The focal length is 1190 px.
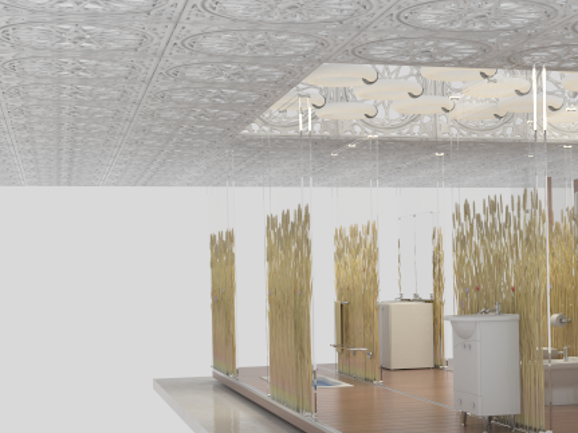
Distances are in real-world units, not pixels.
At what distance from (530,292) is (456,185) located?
69.5 inches

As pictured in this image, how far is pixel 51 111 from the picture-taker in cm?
1197

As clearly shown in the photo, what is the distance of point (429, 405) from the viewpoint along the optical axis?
10.2 meters

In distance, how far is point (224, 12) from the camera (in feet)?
25.0

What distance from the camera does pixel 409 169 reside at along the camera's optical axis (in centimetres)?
1532

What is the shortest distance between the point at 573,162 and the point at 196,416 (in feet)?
14.0

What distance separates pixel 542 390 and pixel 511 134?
1844 mm

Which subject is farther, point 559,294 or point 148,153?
point 148,153

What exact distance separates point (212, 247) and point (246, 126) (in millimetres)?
2453

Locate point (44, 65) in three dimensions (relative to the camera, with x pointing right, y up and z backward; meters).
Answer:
(-1.84, 1.15, -9.46)

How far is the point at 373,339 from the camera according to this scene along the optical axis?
40.3 ft

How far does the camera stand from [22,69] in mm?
9663

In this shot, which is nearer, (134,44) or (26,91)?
(134,44)

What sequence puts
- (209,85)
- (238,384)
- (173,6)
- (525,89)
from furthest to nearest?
(238,384) > (209,85) > (525,89) > (173,6)

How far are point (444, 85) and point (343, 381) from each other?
4055 mm

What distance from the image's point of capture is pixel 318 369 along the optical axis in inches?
580

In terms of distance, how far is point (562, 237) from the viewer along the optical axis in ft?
34.6

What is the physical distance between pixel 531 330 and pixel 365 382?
187 inches

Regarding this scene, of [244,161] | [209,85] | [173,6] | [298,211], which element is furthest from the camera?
[244,161]

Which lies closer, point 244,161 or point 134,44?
point 134,44

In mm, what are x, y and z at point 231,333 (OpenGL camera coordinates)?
(-658, -1349, -13833)

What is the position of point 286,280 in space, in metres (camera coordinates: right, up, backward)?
(-0.02, -0.55, -10.25)

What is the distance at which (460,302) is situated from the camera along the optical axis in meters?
9.55
